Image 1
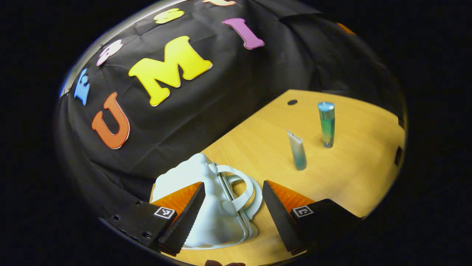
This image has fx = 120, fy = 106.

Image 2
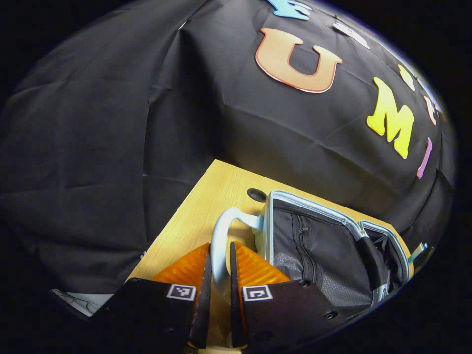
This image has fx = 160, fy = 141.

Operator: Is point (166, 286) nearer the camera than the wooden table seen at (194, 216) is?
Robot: Yes
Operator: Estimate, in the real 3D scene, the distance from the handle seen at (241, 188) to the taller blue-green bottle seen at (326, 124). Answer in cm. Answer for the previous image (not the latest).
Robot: 29.1
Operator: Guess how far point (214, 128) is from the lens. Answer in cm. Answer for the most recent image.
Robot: 46.5
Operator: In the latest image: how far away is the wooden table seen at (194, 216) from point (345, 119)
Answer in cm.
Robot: 56.9
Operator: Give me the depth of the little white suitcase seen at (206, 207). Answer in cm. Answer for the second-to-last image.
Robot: 15.4
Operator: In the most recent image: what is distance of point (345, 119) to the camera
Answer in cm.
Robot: 41.4
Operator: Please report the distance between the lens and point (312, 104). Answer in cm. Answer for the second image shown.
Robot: 41.3
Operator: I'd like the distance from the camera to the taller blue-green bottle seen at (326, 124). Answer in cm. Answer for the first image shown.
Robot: 21.2
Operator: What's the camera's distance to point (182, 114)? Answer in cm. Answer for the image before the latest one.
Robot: 52.4
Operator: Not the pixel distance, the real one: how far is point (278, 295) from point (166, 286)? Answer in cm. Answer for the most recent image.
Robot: 5.9
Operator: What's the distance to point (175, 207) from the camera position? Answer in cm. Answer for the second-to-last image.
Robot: 7.4
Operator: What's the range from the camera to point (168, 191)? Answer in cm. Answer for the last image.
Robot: 53.0
